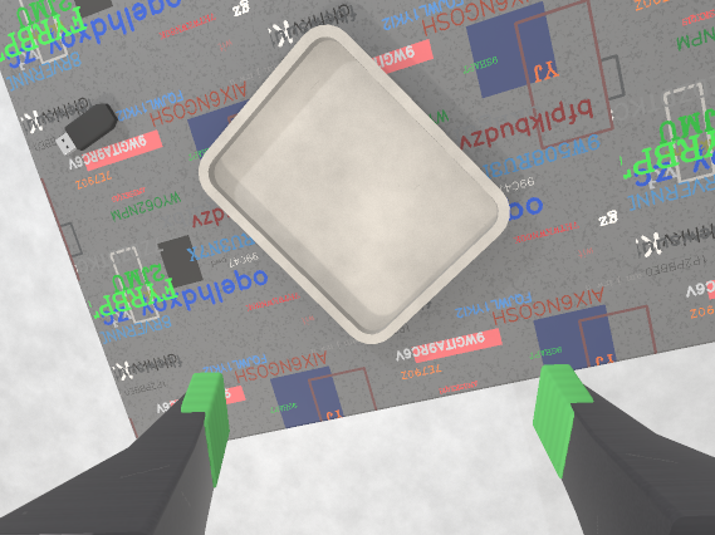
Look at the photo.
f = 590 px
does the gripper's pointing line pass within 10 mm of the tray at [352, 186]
No
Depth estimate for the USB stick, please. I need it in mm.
~410 mm
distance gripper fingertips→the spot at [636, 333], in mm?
~316 mm
